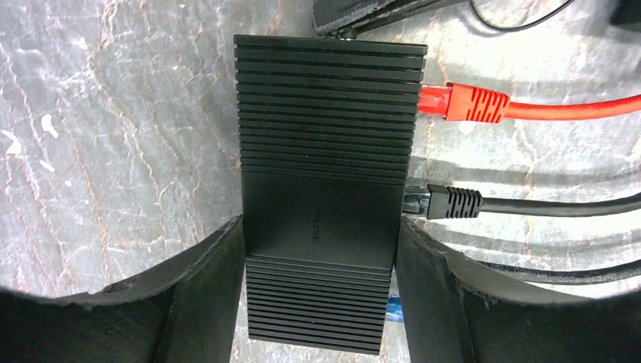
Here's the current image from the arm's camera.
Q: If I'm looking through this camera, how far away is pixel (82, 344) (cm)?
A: 5.0 centimetres
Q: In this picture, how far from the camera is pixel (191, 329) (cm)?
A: 8.1 centimetres
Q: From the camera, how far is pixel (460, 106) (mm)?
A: 119 millimetres
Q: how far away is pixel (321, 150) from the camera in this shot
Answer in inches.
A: 4.8 inches
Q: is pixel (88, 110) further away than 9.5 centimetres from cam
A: yep
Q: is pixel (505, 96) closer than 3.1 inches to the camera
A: nope
